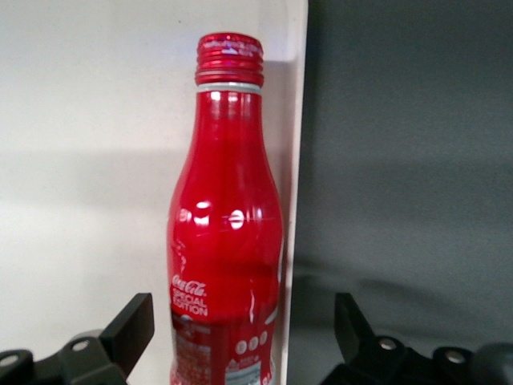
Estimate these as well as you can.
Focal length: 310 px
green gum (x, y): not in frame
